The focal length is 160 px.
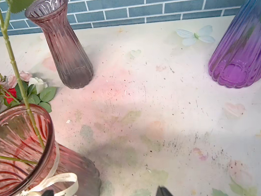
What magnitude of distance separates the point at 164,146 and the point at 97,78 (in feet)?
0.872

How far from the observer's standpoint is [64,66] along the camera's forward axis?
1.373 ft

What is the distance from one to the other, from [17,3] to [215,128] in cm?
39.9

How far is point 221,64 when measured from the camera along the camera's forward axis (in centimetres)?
41.3

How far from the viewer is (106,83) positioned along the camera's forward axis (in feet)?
1.591

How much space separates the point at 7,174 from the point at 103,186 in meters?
0.200

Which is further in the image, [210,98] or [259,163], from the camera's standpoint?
[210,98]

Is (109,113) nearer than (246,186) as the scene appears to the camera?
No

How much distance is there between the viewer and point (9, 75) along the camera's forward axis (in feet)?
1.787

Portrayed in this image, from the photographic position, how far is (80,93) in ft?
1.542

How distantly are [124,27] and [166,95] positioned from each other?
1.070ft

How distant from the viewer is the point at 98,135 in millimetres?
391

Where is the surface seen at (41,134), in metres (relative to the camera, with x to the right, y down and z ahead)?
(-0.110, 0.043, 0.188)

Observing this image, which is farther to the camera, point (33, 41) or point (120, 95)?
point (33, 41)

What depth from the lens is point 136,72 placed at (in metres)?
0.497

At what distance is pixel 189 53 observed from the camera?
51.8cm

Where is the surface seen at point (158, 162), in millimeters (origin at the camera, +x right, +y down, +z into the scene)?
(54, 123, 350)
